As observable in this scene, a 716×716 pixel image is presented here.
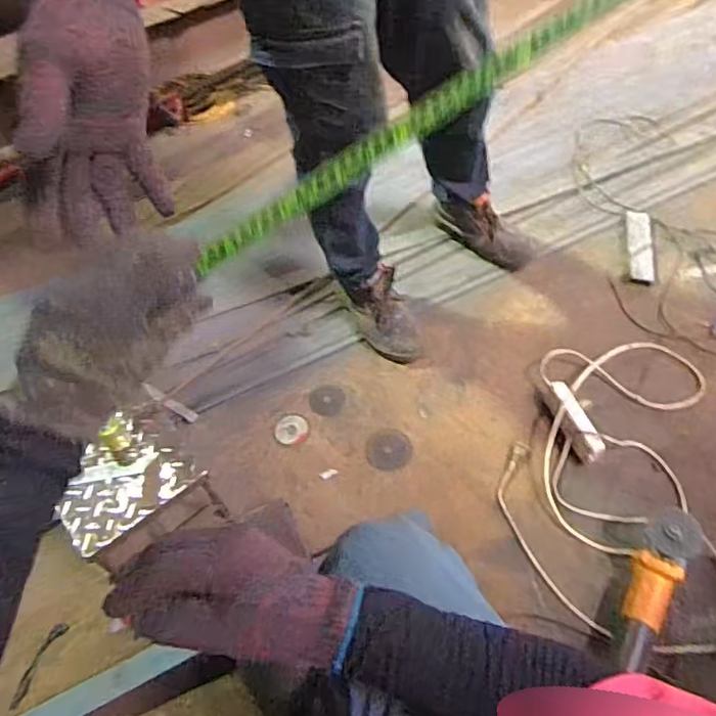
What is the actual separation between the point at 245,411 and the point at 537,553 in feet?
2.164

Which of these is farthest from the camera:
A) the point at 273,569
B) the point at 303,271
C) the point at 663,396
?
the point at 303,271

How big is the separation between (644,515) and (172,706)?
87.9 centimetres

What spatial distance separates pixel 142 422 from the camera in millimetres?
1069

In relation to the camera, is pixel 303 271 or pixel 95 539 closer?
pixel 95 539

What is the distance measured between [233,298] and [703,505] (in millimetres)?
1177

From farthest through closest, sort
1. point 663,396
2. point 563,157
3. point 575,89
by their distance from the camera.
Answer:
point 575,89, point 563,157, point 663,396

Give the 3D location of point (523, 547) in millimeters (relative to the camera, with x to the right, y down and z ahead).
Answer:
(296, 340, 1027)

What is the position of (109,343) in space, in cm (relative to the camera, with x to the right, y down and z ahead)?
(-16.1, -1.0, 37.2)

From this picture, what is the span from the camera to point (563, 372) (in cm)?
119.9

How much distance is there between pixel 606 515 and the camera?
1.034 meters

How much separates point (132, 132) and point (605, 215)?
1.418 m

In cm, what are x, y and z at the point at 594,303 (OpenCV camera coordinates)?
(57.6, -13.3, 139.1)

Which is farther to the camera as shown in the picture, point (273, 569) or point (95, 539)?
point (95, 539)

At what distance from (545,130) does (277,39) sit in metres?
1.274

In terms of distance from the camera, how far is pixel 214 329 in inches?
54.02

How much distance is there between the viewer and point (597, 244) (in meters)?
1.511

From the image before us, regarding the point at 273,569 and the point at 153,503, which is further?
the point at 153,503

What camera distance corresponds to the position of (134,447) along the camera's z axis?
100.3cm

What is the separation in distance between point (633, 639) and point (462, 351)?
2.166ft

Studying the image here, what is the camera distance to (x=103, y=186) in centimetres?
48.8

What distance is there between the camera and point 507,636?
0.397 metres

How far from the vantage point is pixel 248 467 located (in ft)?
3.833
